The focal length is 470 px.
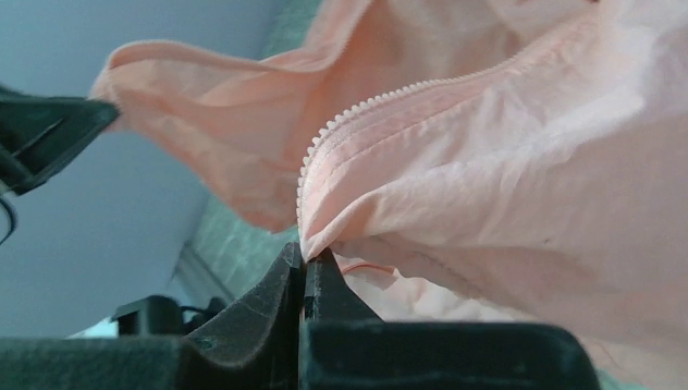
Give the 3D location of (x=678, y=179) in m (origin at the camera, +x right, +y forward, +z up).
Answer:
(0.111, 0.158, 0.005)

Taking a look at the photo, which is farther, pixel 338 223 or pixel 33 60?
pixel 33 60

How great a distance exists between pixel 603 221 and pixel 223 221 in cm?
67.4

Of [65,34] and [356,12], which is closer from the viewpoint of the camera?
[356,12]

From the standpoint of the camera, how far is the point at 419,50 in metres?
0.398

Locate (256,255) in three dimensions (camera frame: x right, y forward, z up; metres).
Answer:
(-0.123, 0.657, -0.084)

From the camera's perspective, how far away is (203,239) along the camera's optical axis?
0.817 m

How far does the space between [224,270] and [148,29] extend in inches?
15.75

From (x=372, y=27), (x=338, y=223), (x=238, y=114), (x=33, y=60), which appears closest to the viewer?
(x=338, y=223)

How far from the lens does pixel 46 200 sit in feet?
2.347

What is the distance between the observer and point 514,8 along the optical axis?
13.30 inches

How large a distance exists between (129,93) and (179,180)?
47.5cm

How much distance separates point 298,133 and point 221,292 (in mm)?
403

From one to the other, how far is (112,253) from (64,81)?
0.289 meters

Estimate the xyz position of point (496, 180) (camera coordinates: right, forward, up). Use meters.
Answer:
(0.048, 0.151, 0.005)

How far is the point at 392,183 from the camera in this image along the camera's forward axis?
156 mm

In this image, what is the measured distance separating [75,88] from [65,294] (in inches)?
13.30

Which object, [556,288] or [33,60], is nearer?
[556,288]

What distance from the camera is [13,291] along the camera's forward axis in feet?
2.369

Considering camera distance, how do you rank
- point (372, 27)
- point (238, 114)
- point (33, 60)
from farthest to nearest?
point (33, 60), point (372, 27), point (238, 114)

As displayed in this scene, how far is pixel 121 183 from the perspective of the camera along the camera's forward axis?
0.768 metres

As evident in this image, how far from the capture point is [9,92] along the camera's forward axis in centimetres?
35.2

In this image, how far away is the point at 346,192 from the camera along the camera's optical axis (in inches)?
6.13
